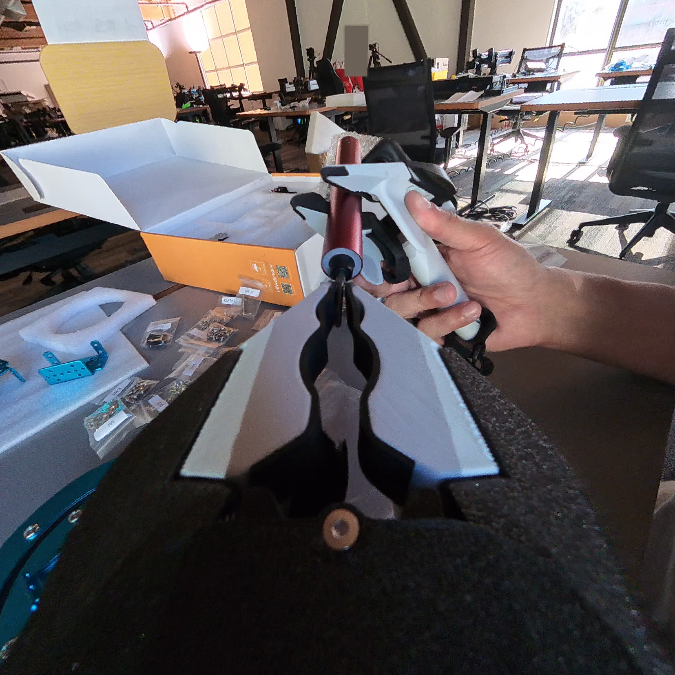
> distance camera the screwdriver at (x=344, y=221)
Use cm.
16.3 cm.
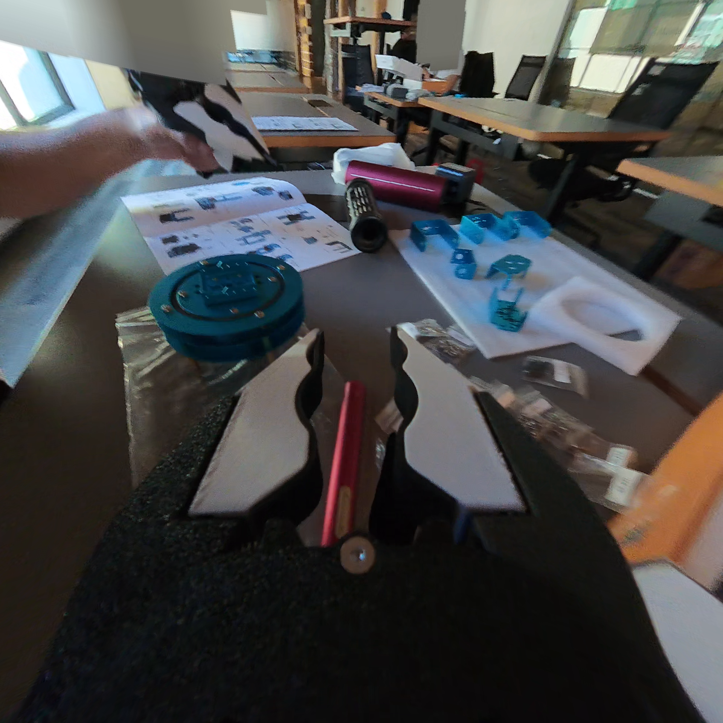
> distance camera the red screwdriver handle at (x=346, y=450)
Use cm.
22.1 cm.
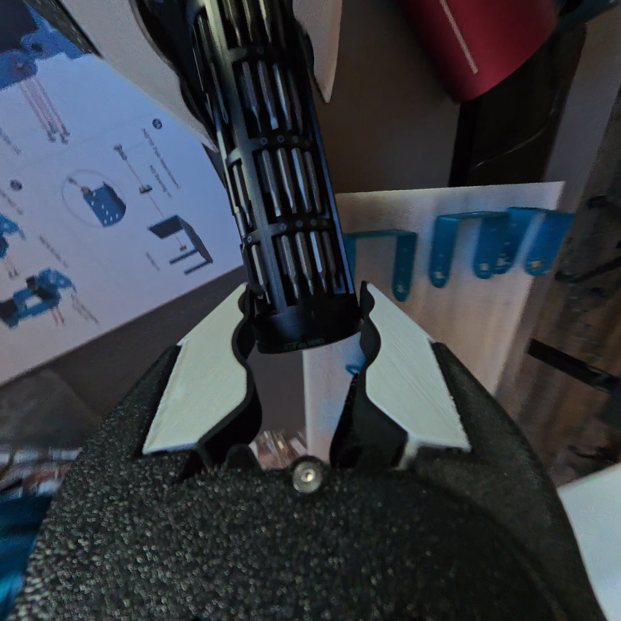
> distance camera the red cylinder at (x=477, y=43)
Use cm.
15.3 cm.
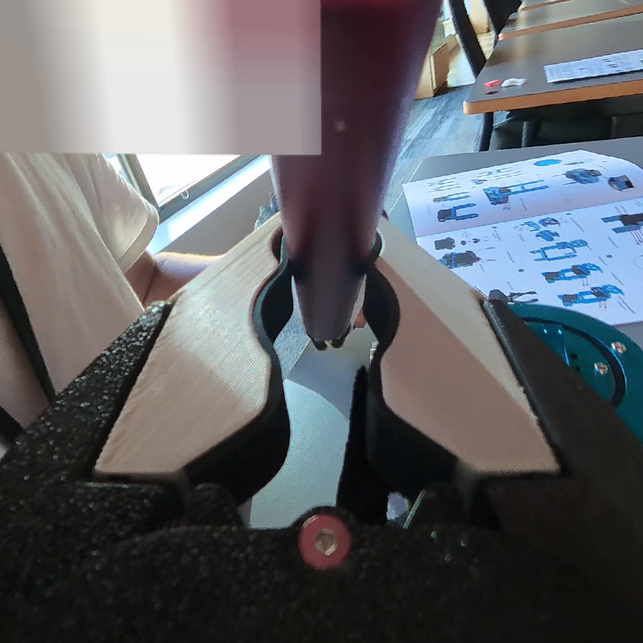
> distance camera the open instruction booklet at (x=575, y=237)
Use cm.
47.3 cm.
